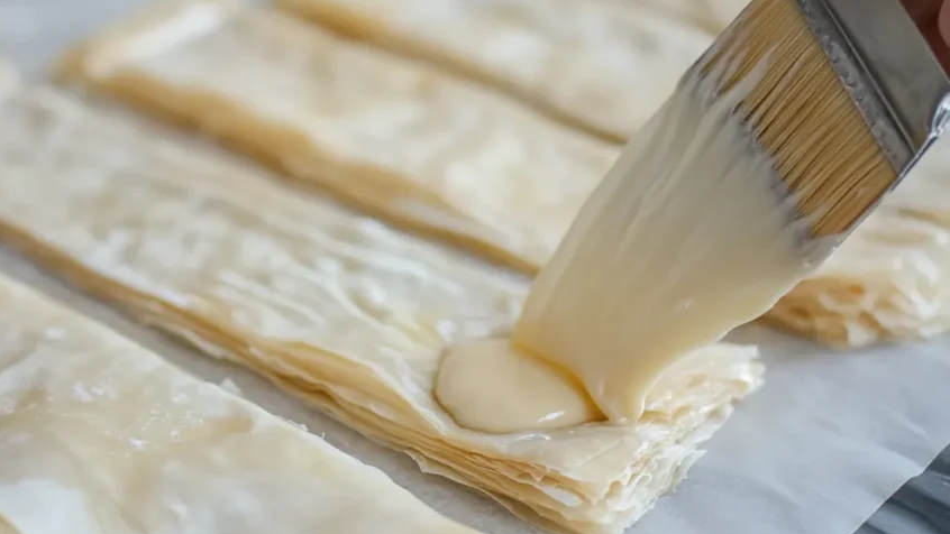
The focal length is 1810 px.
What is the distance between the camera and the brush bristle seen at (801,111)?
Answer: 26.1 centimeters.
